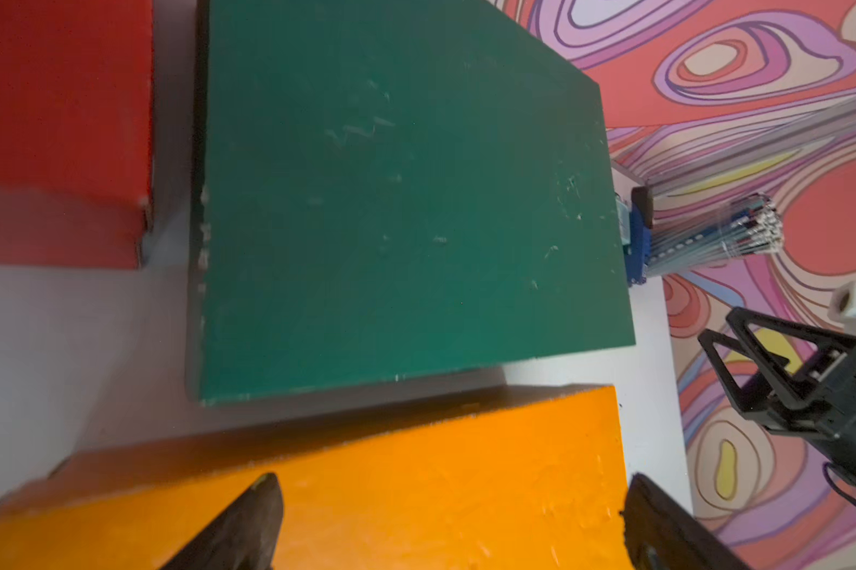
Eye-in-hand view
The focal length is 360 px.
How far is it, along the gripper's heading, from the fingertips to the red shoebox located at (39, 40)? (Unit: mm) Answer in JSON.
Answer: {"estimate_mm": 72}
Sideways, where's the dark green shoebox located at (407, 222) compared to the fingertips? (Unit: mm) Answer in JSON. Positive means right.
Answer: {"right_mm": -21}
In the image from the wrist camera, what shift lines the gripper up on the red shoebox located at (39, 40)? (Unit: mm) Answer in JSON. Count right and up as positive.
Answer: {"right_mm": -128, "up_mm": 102}
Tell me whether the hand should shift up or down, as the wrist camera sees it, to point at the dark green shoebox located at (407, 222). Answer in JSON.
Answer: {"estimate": "up"}
